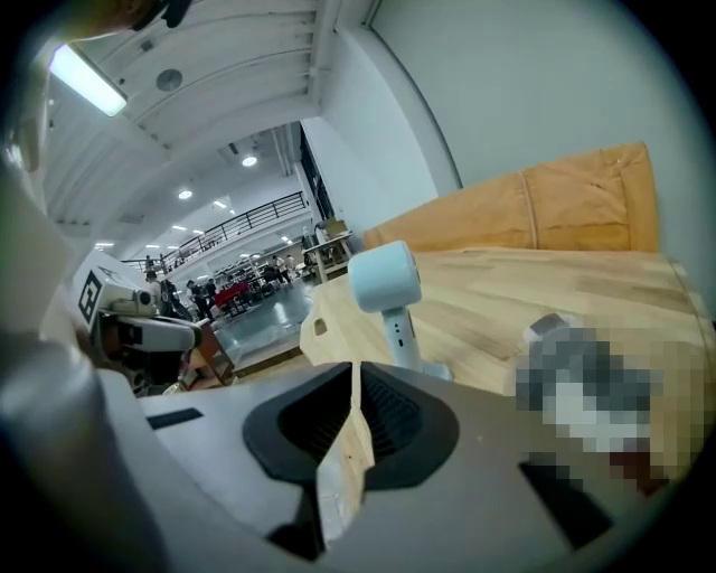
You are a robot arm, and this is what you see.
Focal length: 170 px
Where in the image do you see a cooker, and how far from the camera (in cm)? not found
Point to the fan, then give the depth in cm. (x=388, y=287), 13.1 centimetres
